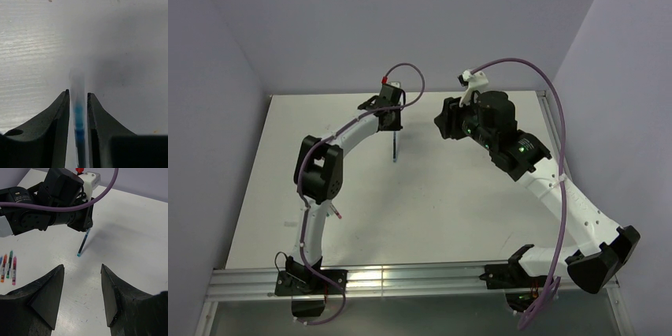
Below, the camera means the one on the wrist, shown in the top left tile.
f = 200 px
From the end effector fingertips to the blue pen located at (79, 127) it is 76 mm.
